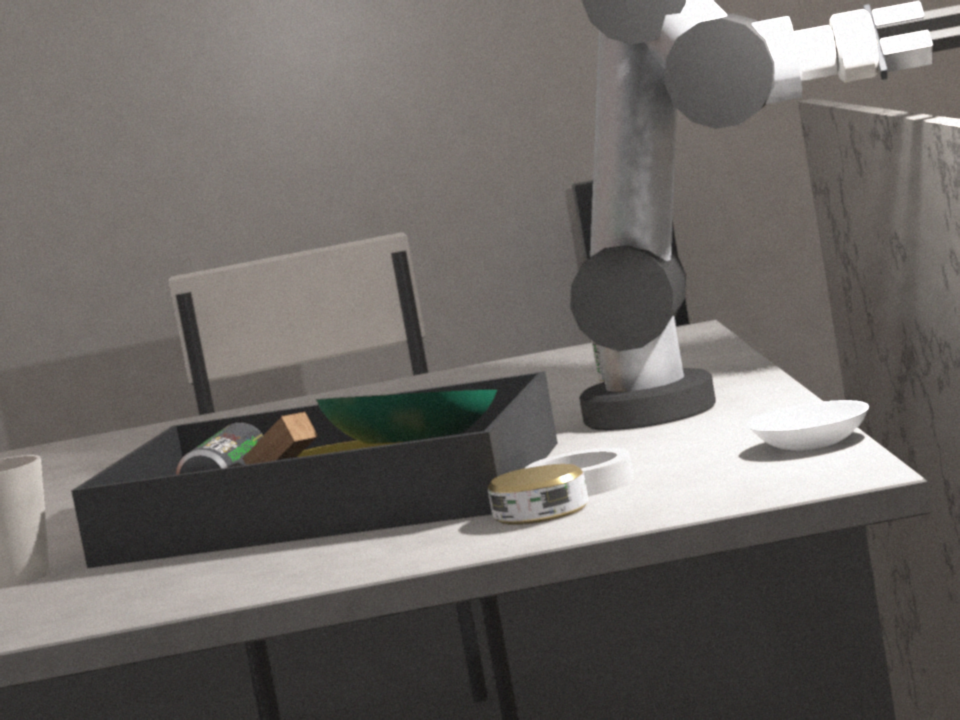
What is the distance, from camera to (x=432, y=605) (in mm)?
2010

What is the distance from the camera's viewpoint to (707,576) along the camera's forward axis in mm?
4977

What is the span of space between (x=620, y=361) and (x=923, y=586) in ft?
1.972

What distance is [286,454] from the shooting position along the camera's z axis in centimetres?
228.3

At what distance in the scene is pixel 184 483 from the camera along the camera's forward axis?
2.239 metres

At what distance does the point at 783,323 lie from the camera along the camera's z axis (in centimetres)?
559.7

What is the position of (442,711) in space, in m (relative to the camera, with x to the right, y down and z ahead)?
(-0.067, 0.626, 4.357)

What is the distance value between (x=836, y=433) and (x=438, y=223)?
3.292 m

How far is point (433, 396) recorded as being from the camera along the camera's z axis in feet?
7.450

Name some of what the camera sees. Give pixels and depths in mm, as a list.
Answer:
- block [283, 440]: 2271 mm
- bowl [809, 424]: 2284 mm

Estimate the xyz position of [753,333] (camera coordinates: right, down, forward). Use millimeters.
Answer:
(625, -61, 5589)

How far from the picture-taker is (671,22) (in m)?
2.403

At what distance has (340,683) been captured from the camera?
466.6 centimetres

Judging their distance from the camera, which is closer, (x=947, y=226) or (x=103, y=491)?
(x=103, y=491)

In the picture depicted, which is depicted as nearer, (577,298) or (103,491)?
(103,491)

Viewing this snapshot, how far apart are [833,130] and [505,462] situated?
0.879m

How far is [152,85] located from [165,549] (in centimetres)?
318.2

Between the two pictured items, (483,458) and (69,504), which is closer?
(483,458)
